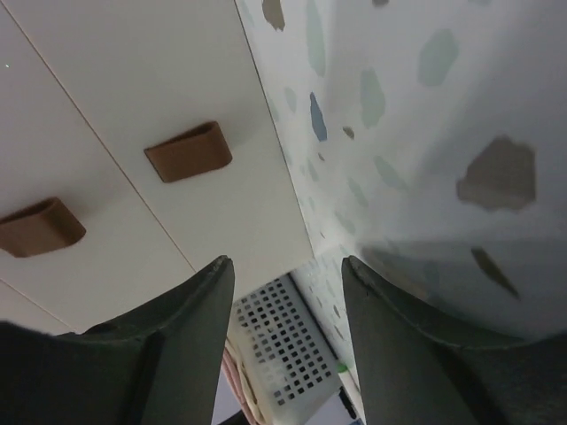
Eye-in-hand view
Depth-wise, how much farther is the point at (204, 208) than the point at (456, 262), in mm? Digits only. 112
How much distance lies between the point at (152, 17) and the point at (494, 213), point to point, in mm? Digits only. 134
I'd like to know how much farther the point at (152, 17) is than the point at (420, 400) from where the camera is. Answer in mm. Digits only. 66
Of the two, the point at (58, 56) and the point at (494, 213), which is closest to the camera? point at (494, 213)
Where along the depth axis is the point at (518, 233), counting from the camera, in mm? Digits only. 60
Between the point at (518, 233) and the point at (58, 56), what's the distance, in mm? Digits only. 155
Between the point at (204, 208) and the point at (420, 400), what's the distance, in mm? Digits only. 155
